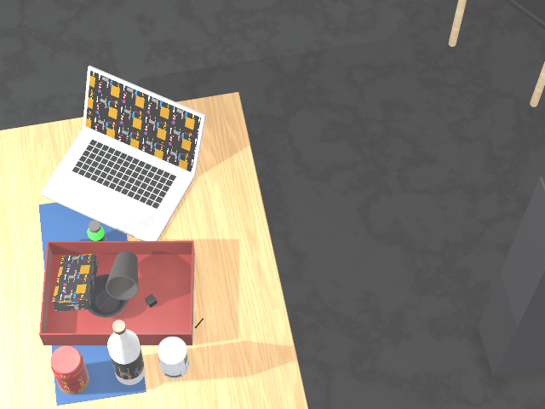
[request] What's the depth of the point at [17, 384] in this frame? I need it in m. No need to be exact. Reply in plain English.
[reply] That's 3.2 meters.
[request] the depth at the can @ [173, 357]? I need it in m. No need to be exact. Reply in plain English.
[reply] It's roughly 3.1 meters from the lens.
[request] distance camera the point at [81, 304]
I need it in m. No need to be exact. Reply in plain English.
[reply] 3.2 meters.
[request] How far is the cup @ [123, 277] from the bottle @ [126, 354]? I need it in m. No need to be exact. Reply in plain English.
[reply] Straight line: 0.3 meters.
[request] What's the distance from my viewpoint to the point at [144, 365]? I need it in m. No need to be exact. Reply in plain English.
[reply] The camera is 3.2 meters from the point at [144, 365].
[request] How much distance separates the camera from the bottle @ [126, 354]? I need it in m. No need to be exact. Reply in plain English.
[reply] 3.0 meters.
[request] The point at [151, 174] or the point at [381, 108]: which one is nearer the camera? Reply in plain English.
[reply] Looks like the point at [151, 174].
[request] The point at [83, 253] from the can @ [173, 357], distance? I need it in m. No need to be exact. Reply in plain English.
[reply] 0.4 meters
